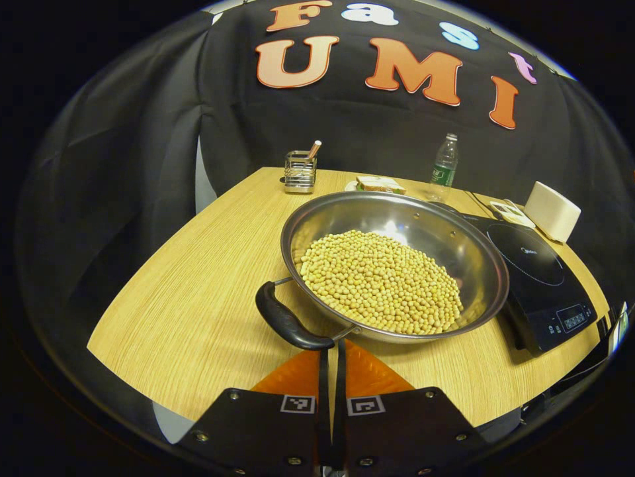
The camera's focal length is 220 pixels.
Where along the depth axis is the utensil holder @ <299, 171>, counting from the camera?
Maybe 47.2 cm.
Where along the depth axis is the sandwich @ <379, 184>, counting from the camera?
Maybe 47.2 cm.
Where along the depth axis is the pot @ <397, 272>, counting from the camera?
Maybe 25.3 cm.
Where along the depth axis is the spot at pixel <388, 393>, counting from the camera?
Maybe 7.0 cm.
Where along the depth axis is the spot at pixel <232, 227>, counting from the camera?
Maybe 36.6 cm.
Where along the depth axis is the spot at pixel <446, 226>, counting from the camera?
Maybe 27.8 cm.
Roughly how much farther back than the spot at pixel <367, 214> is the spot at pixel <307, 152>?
That's about 14.7 cm.
